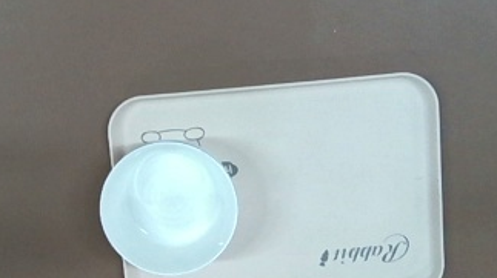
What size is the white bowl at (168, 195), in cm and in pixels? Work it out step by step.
Physical size ≈ 11.8 cm
Edge pixels: (100, 208), (236, 208)
Size in the image = 236 − 100 = 136 px
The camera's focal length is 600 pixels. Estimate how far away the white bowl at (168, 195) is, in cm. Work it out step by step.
Distance = focal length × physical size ÷ size in the image = 600 × 11.8 ÷ 136 = 52.1 cm
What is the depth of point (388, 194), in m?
0.561
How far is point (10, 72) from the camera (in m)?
0.555
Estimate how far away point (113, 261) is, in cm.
57.9
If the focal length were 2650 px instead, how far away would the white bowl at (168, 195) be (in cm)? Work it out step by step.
Distance = focal length × physical size ÷ size in the image = 2650 × 11.8 ÷ 136 = 229.9 cm
